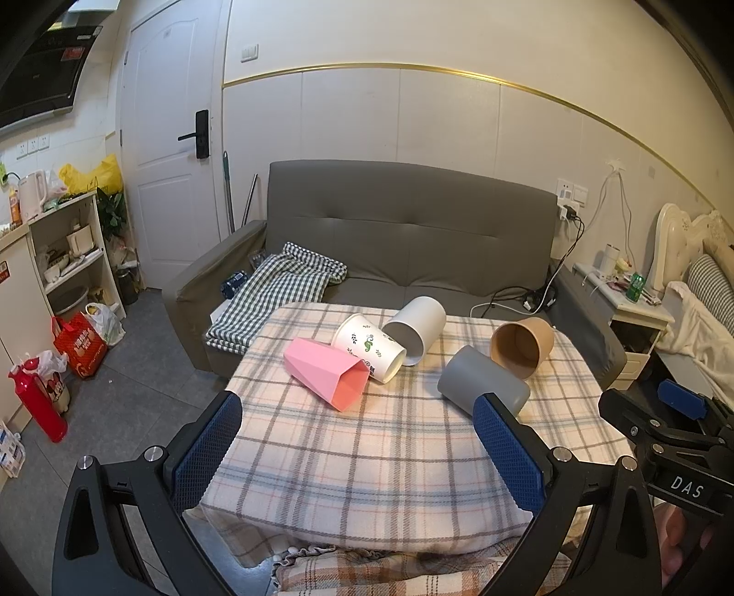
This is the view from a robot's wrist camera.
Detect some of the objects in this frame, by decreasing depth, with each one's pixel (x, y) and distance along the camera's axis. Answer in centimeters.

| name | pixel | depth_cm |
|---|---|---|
| gray leather sofa | [402, 232] | 99.1 |
| checkered cloth | [297, 273] | 94.8 |
| brown cup | [519, 347] | 41.6 |
| light gray cup | [416, 327] | 36.5 |
| white patterned paper cup | [357, 335] | 35.6 |
| light gray cup | [470, 374] | 29.9 |
| pink cup | [339, 378] | 29.3 |
| checkered cloth | [403, 469] | 25.9 |

